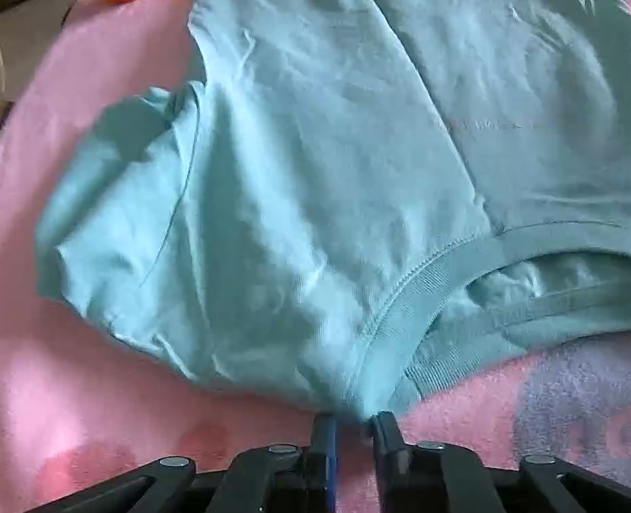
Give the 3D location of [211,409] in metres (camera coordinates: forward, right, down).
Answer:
(0.174, -0.039, 0.055)

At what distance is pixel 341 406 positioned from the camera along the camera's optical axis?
6.08 inches

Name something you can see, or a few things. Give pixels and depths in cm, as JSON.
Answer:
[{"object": "pink blanket", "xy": [16, 372], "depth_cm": 19.7}, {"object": "teal shirt", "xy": [386, 130], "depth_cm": 25.0}]

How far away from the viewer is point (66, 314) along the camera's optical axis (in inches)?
8.38

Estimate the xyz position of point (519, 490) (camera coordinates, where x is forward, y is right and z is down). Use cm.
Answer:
(8.0, 3.8, 4.3)

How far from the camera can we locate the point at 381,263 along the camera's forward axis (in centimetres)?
20.0

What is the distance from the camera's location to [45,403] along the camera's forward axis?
185 millimetres

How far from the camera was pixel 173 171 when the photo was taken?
0.785ft

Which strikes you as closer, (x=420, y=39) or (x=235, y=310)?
(x=235, y=310)

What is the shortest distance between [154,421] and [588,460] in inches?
6.19

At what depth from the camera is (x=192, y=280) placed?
207 millimetres

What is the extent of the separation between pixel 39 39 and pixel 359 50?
1663mm

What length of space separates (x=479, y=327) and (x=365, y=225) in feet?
0.218

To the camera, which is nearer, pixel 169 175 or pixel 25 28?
pixel 169 175

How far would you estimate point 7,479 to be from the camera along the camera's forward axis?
0.164m

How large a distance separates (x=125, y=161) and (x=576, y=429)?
251mm

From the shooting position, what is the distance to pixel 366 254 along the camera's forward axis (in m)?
0.204

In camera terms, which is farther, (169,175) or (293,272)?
(169,175)
